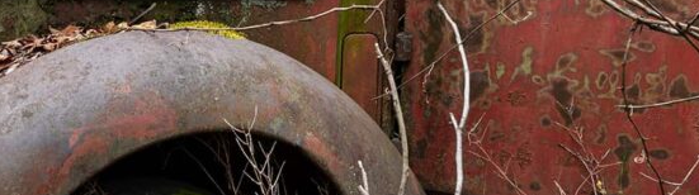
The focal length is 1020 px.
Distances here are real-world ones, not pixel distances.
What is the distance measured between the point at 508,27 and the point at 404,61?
32cm

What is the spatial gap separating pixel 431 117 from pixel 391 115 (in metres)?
0.12

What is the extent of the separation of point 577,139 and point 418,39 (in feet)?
1.80

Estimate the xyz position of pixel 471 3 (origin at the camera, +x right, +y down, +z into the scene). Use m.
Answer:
(0.35, -0.28, 3.03)

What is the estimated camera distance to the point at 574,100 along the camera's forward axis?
9.97 ft

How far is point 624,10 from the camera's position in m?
2.67

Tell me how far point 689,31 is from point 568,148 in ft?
1.68

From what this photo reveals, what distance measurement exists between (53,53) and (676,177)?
6.06 ft

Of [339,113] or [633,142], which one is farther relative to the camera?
[633,142]

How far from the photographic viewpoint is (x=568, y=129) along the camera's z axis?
10.0 ft

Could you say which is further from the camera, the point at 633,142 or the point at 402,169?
the point at 633,142

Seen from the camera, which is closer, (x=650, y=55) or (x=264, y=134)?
(x=264, y=134)

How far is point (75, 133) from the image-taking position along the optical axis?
2050 millimetres

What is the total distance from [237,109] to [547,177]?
3.98 feet

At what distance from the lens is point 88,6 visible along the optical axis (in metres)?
2.74

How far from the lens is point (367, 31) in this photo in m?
3.03

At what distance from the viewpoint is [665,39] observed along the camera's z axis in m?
3.01

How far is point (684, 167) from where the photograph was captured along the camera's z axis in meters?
3.08

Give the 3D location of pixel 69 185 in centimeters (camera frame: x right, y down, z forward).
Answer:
(-57, 18, 203)

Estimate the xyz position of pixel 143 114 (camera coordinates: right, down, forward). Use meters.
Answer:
(-0.43, 0.04, 2.12)

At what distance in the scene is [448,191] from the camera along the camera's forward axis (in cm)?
312
